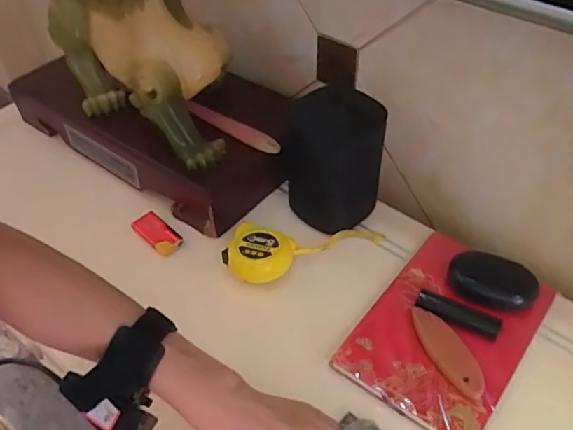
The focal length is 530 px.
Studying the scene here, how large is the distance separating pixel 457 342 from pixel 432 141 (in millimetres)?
261

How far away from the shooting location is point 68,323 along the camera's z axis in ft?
1.183

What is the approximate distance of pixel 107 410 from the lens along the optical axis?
373 millimetres

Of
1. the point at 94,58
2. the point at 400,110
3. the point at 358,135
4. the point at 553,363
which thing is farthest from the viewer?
the point at 94,58

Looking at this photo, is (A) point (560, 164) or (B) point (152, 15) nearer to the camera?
(A) point (560, 164)

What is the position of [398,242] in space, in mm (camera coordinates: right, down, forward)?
(132, 33, 622)

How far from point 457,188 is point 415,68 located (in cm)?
16.3

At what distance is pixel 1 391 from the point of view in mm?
1037

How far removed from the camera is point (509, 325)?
20.46 inches

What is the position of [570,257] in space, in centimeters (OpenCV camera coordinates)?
(32.4, 4.8, 60.1)

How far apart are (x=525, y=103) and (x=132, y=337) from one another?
44.7 cm

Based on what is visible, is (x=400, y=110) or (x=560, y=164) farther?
(x=400, y=110)

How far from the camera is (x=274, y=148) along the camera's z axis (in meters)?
0.645

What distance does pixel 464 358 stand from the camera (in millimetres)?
479

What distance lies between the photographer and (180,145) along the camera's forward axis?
62.2 cm

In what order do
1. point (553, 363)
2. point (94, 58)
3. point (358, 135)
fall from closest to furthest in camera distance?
point (553, 363) → point (358, 135) → point (94, 58)

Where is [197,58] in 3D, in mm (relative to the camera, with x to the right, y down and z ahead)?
(-108, -189, 665)

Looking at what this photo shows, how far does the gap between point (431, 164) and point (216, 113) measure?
283 mm

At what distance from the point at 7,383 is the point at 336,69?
2.852 feet

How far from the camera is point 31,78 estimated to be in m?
0.791

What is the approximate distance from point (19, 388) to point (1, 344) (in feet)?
0.317

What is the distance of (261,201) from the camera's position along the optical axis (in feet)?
2.238
